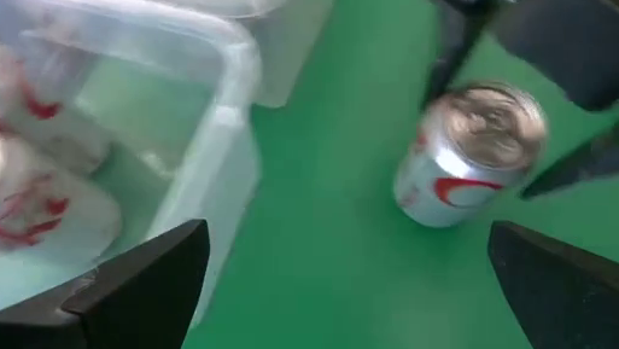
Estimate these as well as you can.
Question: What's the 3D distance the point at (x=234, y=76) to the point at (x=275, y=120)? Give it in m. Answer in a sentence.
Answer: The distance of the point at (x=234, y=76) from the point at (x=275, y=120) is about 0.126 metres.

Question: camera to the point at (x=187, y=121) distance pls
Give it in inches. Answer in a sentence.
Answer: Along the camera's viewing axis, the point at (x=187, y=121) is 14.6 inches out.

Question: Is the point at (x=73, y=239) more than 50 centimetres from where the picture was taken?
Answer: No

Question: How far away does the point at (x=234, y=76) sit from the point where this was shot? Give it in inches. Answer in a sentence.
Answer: The range from the camera to the point at (x=234, y=76) is 9.4 inches.

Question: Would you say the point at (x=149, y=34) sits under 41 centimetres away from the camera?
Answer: Yes

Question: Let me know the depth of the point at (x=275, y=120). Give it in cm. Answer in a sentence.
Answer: The range from the camera to the point at (x=275, y=120) is 36.5 centimetres.

